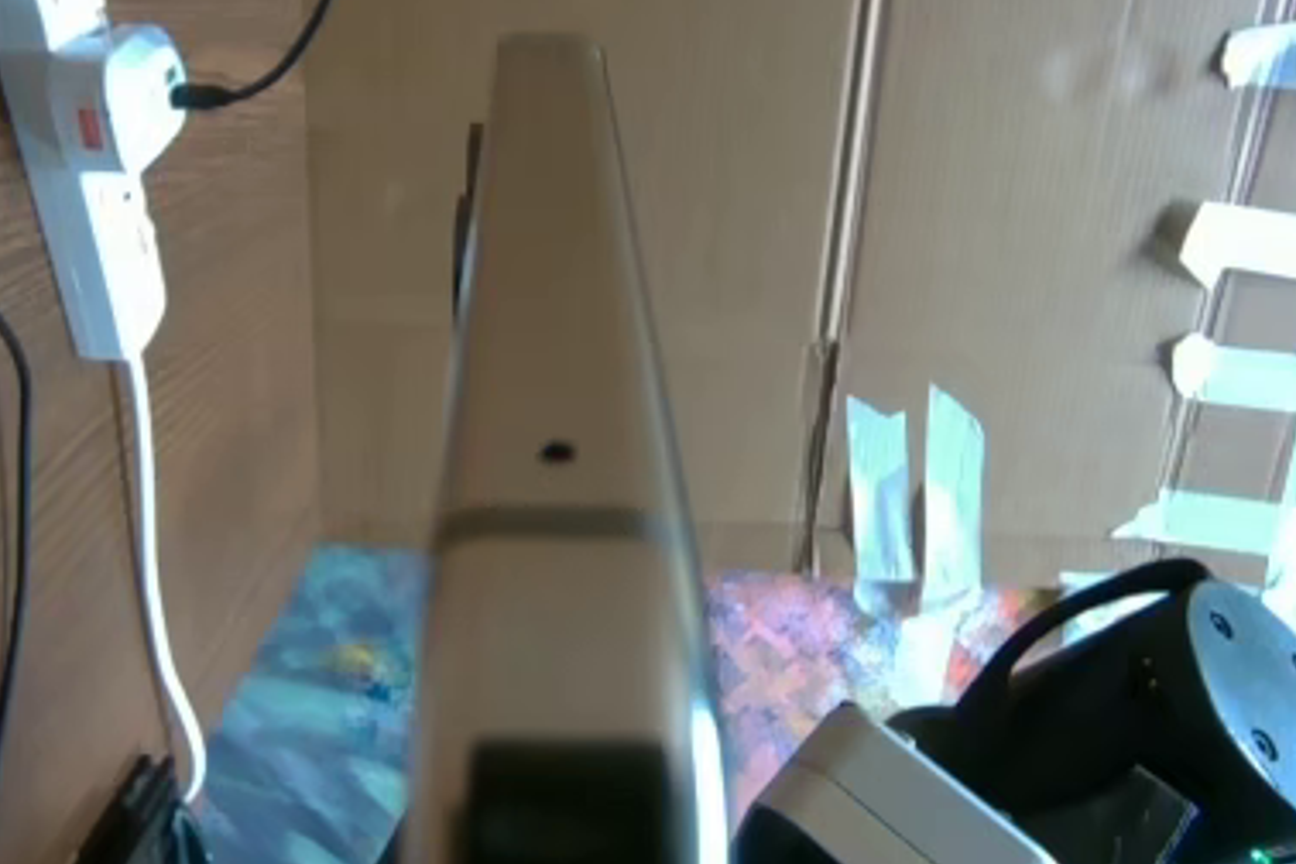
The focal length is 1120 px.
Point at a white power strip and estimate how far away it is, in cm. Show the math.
Position in the image: (90, 73)
Opposite edges: (14, 131), (180, 85)
Size in pixels = √((180 − 14)² + (131 − 85)²) = 172 px
Physical size ≈ 6.8 cm
Depth = focal length × physical size / size in pixels = 1120 × 6.8 / 172 = 44.3 cm
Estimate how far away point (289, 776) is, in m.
1.128
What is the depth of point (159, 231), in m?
0.607
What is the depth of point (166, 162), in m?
0.608
